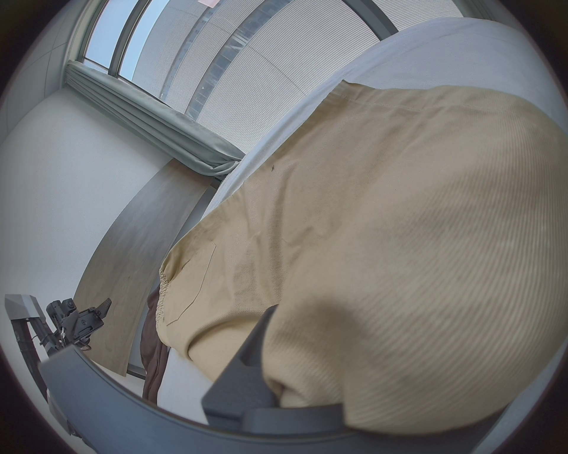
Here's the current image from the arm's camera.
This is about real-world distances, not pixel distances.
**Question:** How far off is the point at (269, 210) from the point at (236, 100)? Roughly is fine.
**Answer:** It comes to 1.13 m.

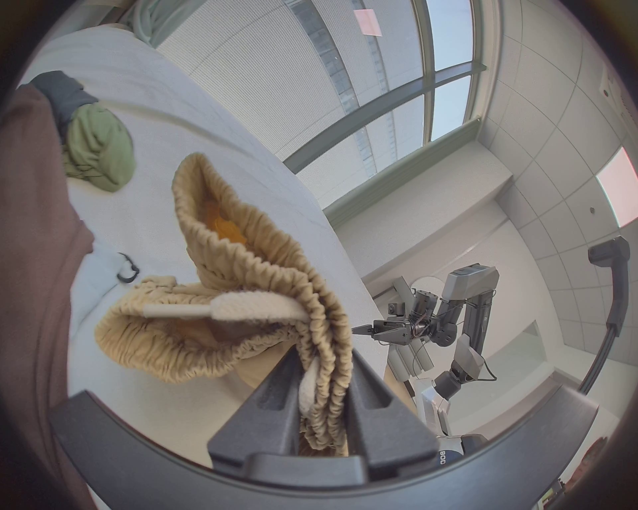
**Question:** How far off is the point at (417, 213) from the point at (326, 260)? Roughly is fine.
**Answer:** It comes to 1.86 m.

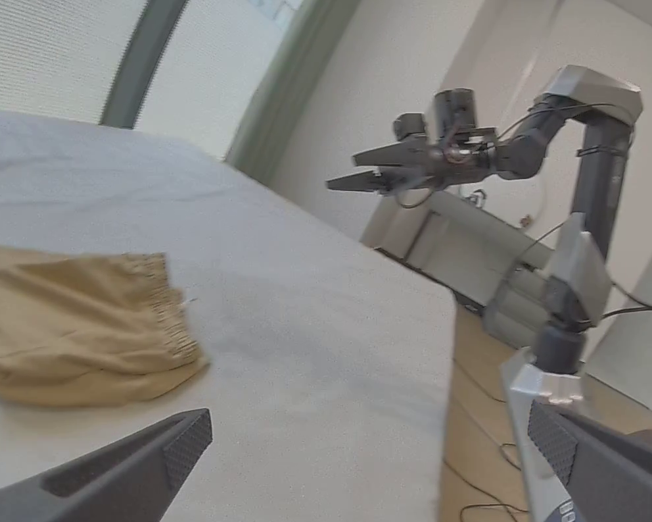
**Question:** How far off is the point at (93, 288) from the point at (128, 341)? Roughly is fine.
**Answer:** It comes to 0.08 m.

